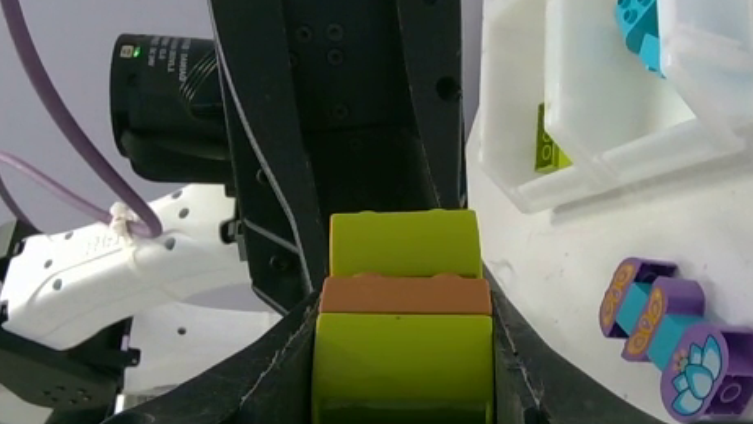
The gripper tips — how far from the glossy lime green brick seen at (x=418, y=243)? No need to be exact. 2 centimeters
